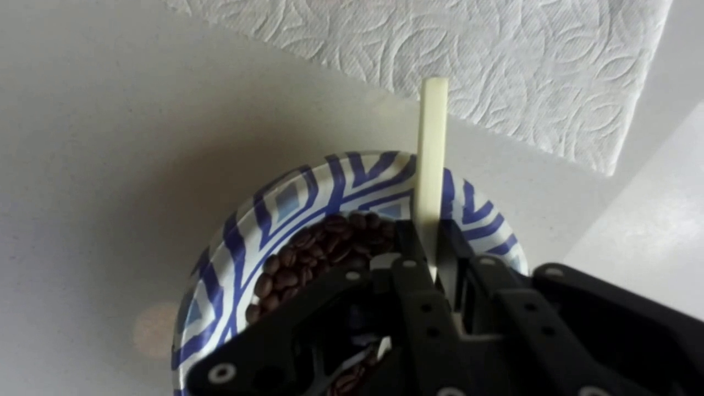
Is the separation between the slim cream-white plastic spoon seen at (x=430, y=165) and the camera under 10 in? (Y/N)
Y
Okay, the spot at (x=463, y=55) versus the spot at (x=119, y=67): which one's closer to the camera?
spot at (x=119, y=67)
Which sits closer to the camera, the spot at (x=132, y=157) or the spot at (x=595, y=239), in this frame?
spot at (x=132, y=157)
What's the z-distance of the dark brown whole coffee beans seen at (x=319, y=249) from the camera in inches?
6.9
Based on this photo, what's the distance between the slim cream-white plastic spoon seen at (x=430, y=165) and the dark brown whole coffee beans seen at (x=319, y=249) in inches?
2.4
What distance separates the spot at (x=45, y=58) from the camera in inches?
6.1
